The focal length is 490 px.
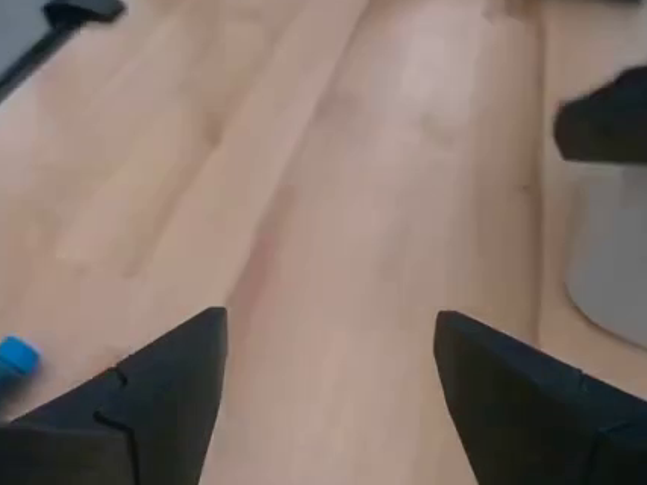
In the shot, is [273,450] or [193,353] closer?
[193,353]

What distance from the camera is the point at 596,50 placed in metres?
0.37

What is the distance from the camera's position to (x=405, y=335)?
219mm

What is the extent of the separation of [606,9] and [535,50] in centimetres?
9.6

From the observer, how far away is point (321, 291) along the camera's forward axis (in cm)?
23.0

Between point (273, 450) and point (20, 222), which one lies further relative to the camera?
point (20, 222)

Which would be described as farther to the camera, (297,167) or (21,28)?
(21,28)

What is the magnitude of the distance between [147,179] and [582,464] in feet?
0.82

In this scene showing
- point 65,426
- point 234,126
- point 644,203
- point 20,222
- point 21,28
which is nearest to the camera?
point 65,426

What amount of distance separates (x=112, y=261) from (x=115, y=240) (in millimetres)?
13

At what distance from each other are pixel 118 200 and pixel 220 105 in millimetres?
95

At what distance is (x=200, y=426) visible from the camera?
0.09 meters

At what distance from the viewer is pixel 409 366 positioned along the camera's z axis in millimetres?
210

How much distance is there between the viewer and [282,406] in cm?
19.6

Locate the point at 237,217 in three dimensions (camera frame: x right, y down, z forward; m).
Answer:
(-0.045, -0.013, 0.255)

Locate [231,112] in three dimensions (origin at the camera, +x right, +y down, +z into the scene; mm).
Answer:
(-59, -81, 306)

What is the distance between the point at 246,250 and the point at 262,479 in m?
0.11

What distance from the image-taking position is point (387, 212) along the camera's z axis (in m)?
0.26

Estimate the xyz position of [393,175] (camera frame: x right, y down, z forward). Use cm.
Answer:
(3.9, -3.8, 28.0)

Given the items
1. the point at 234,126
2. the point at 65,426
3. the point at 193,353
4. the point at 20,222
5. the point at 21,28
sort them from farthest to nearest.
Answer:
the point at 21,28 → the point at 234,126 → the point at 20,222 → the point at 193,353 → the point at 65,426

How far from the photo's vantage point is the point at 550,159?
0.961 feet

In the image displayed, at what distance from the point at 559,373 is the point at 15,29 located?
43.2 centimetres

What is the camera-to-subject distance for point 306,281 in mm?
233
